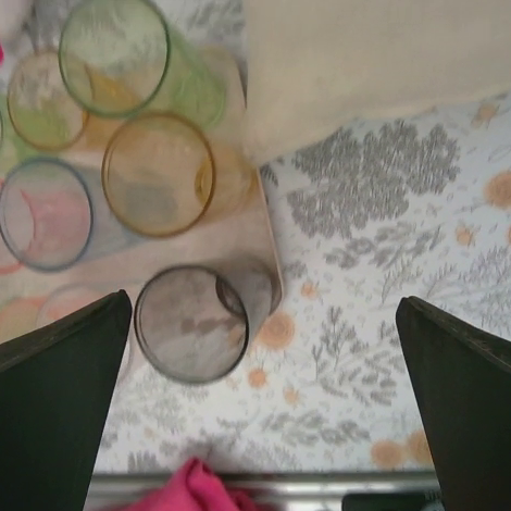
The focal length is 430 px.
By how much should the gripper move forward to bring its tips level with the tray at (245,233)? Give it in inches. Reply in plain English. It's 7.7 in.
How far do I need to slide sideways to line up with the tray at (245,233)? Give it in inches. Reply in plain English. Just about 0.8 in left.
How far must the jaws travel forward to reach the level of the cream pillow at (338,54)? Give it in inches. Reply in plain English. 7.5 in in the pointing direction.
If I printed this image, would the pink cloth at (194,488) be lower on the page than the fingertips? Yes.
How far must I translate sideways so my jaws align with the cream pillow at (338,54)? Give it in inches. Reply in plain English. Something like 1.8 in right.
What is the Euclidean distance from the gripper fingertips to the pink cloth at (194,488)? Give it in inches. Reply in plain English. It's 13.7 in.
